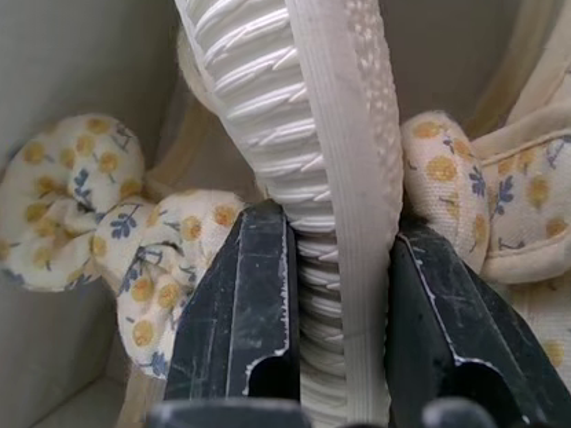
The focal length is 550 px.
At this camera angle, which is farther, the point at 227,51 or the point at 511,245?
the point at 511,245

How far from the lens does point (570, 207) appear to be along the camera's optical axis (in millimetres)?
91

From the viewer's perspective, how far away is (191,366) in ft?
0.203

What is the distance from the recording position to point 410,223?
0.085 meters

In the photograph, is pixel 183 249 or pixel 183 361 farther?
pixel 183 249

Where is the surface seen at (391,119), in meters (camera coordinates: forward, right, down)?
(0.082, 0.016, -0.014)

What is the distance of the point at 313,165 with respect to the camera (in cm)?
7.3

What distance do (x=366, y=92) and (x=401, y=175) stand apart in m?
0.016

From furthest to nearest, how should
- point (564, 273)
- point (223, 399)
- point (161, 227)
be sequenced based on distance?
1. point (161, 227)
2. point (564, 273)
3. point (223, 399)

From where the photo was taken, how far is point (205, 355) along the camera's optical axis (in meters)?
0.063

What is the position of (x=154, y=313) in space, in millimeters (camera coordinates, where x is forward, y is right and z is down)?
(120, -28, 22)

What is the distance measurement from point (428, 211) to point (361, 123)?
0.025 meters

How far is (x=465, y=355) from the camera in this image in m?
0.063

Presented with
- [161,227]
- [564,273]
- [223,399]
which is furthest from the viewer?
[161,227]

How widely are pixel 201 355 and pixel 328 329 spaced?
2.7 centimetres

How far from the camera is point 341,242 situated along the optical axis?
3.02 inches

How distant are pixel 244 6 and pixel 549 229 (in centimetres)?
6.4

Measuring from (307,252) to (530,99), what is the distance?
2.32 inches

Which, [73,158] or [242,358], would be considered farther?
[73,158]

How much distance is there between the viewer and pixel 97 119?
0.154 metres

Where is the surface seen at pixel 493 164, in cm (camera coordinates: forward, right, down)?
(10.7, 4.1, -1.0)

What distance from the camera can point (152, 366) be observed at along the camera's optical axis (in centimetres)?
12.7

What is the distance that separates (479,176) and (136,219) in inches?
3.28
